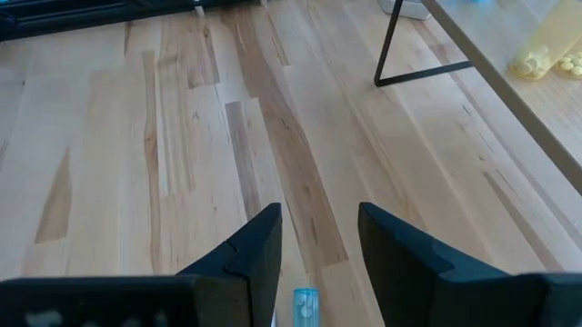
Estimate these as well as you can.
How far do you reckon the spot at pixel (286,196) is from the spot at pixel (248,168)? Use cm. 5.6 centimeters
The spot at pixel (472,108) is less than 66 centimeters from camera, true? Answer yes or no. yes
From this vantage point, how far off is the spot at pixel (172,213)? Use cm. 30.8 centimeters
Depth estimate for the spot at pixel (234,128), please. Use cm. 36.4 centimeters
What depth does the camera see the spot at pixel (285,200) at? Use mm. 316 millimeters
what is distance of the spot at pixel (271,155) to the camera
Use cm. 34.4 centimeters
